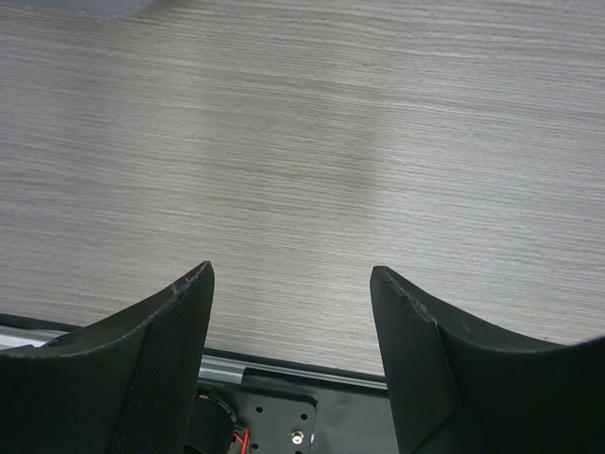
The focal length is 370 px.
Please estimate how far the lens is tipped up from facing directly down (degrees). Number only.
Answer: 14
